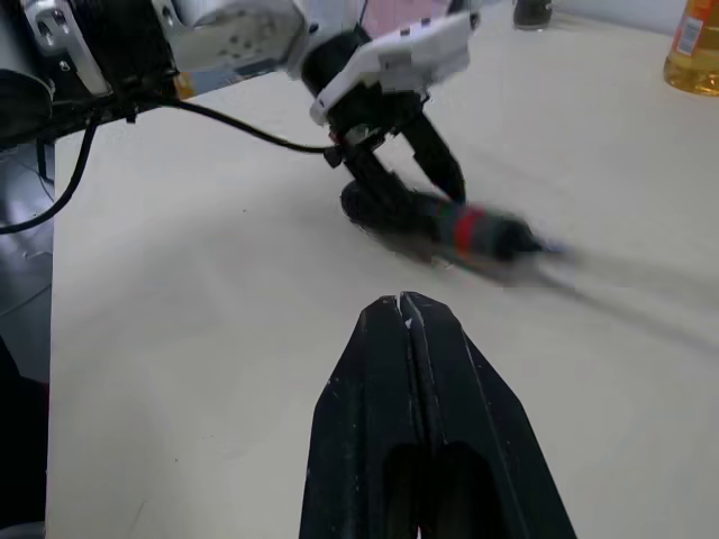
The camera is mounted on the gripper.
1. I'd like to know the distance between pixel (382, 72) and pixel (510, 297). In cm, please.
About 16.0 centimeters apart.
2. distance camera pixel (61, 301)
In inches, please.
Its depth is about 13.7 inches.
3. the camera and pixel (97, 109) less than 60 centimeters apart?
yes
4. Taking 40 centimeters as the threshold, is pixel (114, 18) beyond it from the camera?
no
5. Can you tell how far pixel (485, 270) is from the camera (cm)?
Maybe 30.5 centimeters.
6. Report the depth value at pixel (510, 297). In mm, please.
284 millimeters, roughly.
